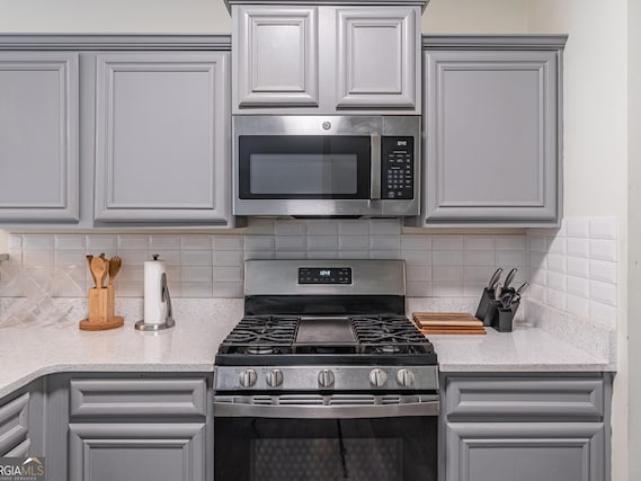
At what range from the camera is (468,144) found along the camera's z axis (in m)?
1.94

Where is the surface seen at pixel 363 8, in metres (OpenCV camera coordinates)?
(0.16, -0.88, 1.91)

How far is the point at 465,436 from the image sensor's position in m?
1.64

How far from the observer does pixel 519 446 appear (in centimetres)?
164

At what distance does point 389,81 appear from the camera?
191 cm

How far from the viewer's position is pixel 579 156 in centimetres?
182

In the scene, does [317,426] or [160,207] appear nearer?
[317,426]

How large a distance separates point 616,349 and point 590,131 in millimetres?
748

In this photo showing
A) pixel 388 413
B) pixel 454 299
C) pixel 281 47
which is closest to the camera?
pixel 388 413

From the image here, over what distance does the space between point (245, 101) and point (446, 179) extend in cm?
83

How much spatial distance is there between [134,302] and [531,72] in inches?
77.1

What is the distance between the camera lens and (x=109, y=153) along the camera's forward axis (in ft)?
6.46

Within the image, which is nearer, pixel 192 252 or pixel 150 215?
pixel 150 215

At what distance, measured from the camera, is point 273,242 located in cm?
232

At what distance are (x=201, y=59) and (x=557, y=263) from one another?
163 cm

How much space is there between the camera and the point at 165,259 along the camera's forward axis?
234 cm

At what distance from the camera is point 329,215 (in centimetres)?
194

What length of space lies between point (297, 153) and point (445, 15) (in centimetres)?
107

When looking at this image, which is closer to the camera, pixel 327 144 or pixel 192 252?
pixel 327 144

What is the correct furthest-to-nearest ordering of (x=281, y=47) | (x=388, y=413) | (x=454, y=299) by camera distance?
(x=454, y=299)
(x=281, y=47)
(x=388, y=413)

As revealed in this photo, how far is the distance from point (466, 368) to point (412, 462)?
35 cm

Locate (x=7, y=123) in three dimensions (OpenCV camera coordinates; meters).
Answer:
(-1.21, -0.45, 1.98)

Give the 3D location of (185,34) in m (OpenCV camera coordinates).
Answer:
(-0.52, -0.79, 1.94)
